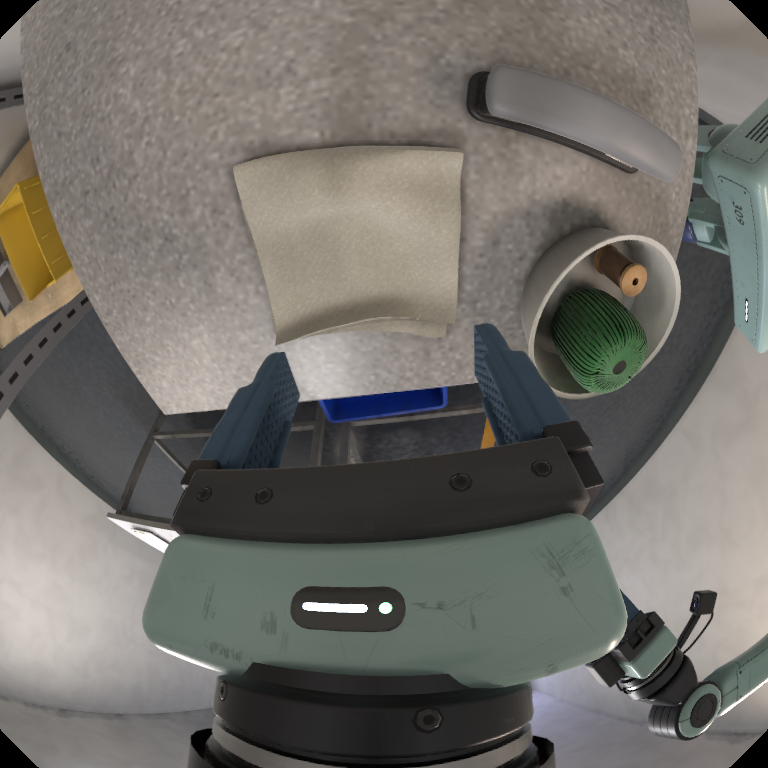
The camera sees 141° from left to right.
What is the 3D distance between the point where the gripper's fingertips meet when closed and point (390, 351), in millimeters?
124

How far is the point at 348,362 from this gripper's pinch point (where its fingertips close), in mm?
134

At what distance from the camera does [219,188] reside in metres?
0.17

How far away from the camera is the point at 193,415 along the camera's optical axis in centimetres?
163.4

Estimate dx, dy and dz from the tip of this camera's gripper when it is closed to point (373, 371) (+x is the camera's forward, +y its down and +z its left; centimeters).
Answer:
(13.8, -0.1, 0.8)

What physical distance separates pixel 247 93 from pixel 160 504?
12.592 feet

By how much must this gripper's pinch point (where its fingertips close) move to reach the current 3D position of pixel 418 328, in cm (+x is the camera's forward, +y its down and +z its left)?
(10.0, -3.5, -3.0)

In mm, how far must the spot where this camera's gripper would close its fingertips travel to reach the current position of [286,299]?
118

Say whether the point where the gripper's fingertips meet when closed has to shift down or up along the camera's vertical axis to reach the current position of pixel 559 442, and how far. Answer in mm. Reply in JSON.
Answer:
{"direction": "down", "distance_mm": 24}

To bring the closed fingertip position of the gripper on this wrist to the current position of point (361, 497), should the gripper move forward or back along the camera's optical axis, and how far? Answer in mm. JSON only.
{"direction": "back", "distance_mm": 93}

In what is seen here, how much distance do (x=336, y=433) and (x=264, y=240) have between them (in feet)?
5.35

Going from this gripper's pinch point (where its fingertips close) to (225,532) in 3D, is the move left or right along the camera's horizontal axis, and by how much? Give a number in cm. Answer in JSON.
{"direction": "left", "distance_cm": 3.3}

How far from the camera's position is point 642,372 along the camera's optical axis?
1.51 m

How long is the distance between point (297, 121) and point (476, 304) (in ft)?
0.64

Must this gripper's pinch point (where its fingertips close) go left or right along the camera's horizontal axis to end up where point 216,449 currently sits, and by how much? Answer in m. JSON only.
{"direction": "left", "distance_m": 0.055}

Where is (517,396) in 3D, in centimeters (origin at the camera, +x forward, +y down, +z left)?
(9.4, 0.4, -4.3)

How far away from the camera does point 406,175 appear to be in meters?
0.16

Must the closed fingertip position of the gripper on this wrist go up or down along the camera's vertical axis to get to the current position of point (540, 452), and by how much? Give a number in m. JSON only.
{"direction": "down", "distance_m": 0.026}

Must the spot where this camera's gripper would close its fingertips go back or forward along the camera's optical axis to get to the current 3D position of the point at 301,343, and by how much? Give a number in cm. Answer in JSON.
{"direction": "forward", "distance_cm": 11.3}

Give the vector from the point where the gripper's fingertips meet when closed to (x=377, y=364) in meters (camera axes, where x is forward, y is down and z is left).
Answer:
(0.133, -0.007, 0.005)
